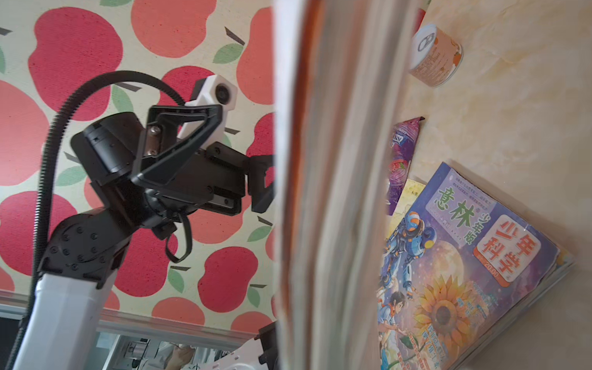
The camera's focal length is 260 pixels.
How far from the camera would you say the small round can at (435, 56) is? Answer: Depth: 40.1 cm.
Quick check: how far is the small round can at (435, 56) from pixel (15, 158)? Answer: ~78.9 cm
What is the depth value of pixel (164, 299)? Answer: About 65.4 cm from the camera.
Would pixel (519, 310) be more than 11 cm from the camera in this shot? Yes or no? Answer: yes
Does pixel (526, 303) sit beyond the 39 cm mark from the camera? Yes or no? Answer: no
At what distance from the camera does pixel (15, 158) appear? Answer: 53.1 cm or so.
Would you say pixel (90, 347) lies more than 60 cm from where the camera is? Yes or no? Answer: no
